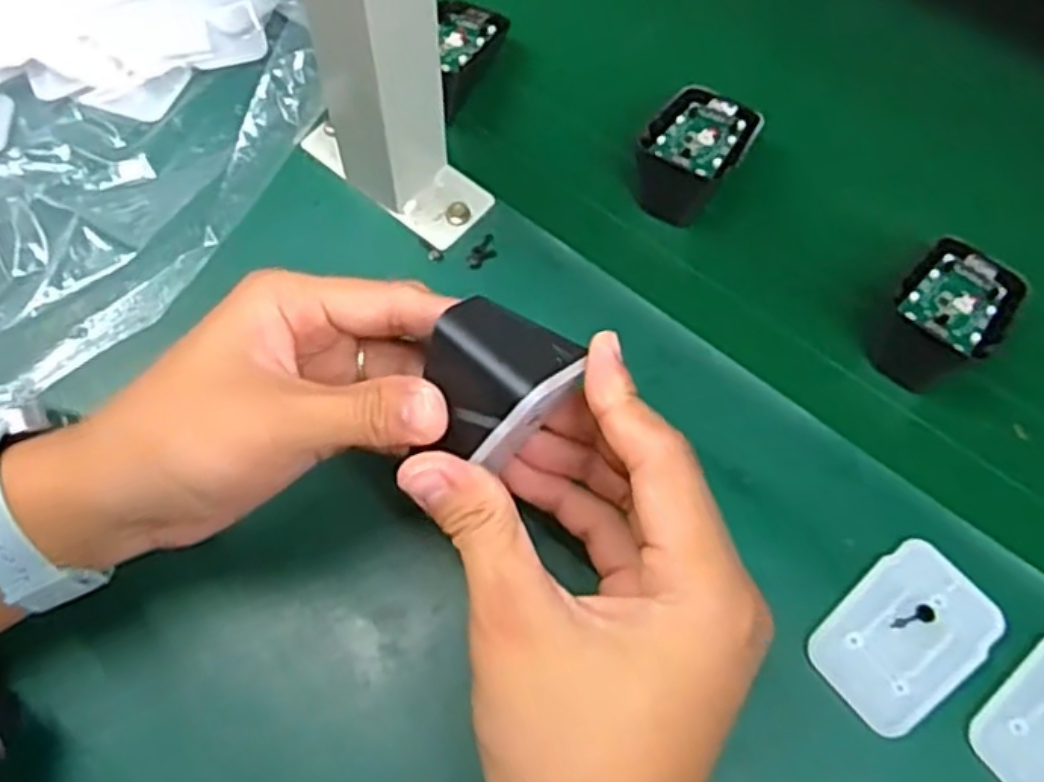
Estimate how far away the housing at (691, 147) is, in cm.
42.3
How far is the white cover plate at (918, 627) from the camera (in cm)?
32.4
